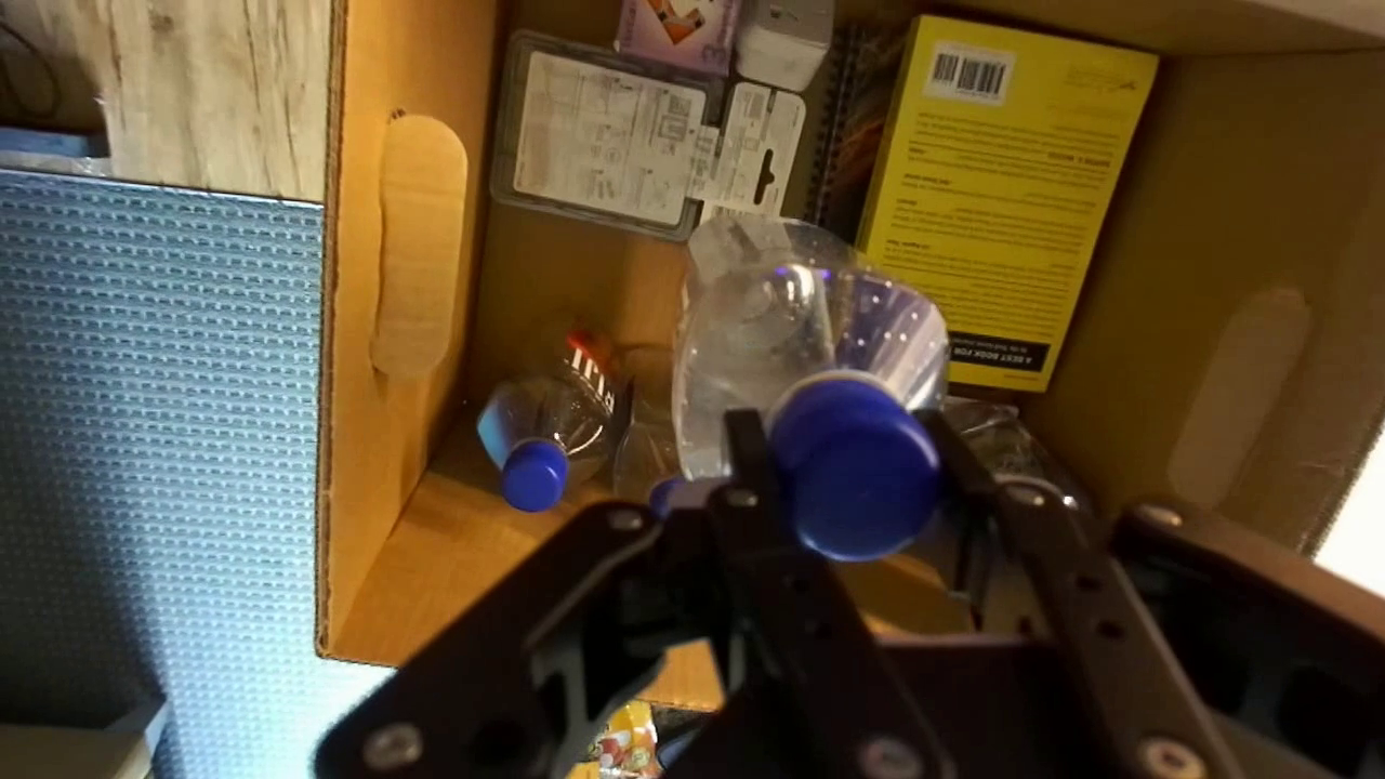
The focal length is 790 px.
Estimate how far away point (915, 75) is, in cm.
44.3
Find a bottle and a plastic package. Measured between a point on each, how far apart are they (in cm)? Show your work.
Bottle: pixel (545, 418), depth: about 41.8 cm
Plastic package: pixel (603, 115), depth: about 45.8 cm
Gap across the image: about 17.6 cm
Depth gap = 45.8 - 41.8 = 4.0 cm
Total distance = sqrt(gap across the image^2 + depth gap^2) = sqrt(17.6^2 + 4.0^2) = 18.0 cm
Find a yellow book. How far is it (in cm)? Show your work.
Pixel: (1017, 106)
Edge pixels: (875, 172), (1098, 229)
Span in the image = sqrt((1098 - 875)^2 + (229 - 172)^2) = 230 px
True span: about 14.2 cm
Depth = focal length * true span / span in the image = 790 * 14.2 / 230 = 48.8 cm
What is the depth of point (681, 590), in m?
0.12
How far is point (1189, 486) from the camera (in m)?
0.38
